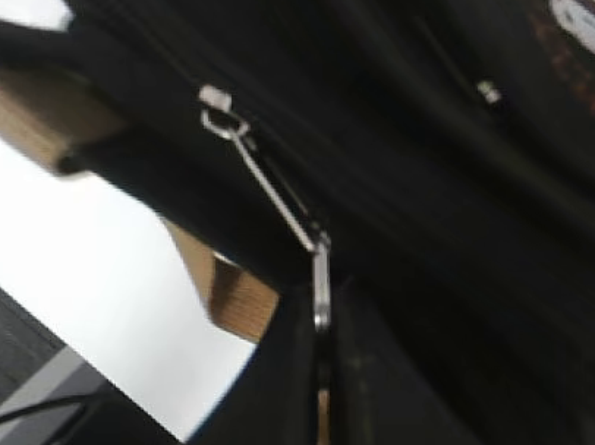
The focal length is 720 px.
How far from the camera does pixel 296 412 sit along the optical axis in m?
0.083

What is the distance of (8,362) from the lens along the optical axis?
1.475 metres

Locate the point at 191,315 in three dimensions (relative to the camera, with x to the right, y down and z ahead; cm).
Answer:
(-4.9, 4.3, 33.9)

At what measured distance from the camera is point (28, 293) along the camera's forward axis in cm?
36.6

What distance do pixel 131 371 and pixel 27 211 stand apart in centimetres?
9.3

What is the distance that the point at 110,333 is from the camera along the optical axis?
354mm

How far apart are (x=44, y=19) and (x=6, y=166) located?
0.073 meters

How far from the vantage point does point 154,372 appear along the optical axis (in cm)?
35.0

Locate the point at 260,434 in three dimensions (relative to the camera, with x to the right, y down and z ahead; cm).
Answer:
(-0.4, 2.3, 7.9)

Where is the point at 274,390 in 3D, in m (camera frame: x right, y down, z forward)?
(-0.003, 0.020, 0.088)

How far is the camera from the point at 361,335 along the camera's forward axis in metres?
0.100

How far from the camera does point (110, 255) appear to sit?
1.139ft

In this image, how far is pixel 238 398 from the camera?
0.087m

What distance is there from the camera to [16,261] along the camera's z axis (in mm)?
365

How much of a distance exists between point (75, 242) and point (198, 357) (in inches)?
3.21
